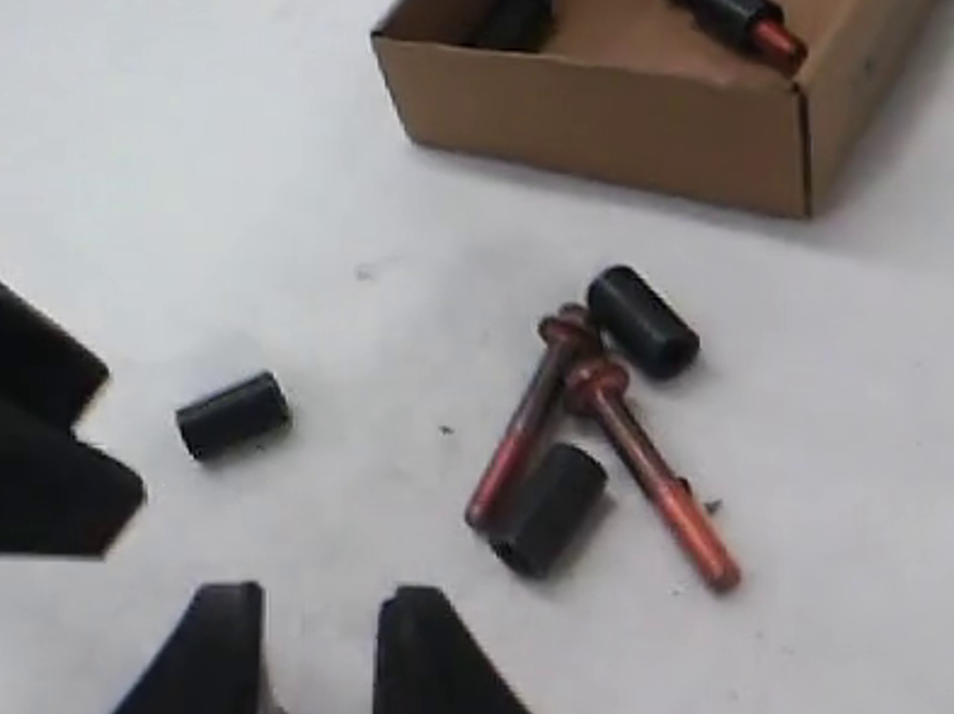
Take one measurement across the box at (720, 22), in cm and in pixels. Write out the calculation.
Actual size: about 18.0 cm
Endpoints: (378, 22), (923, 22)
Apparent size = 923 - 378 = 545 px
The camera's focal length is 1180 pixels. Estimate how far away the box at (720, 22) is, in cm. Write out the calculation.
Distance = focal length * actual size / apparent size = 1180 * 18.0 / 545 = 39.0 cm
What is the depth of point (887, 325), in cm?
33.8
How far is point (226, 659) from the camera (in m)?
0.100
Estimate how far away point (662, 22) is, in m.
0.444
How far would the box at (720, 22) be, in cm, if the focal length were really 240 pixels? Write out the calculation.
Distance = focal length * actual size / apparent size = 240 * 18.0 / 545 = 7.9 cm
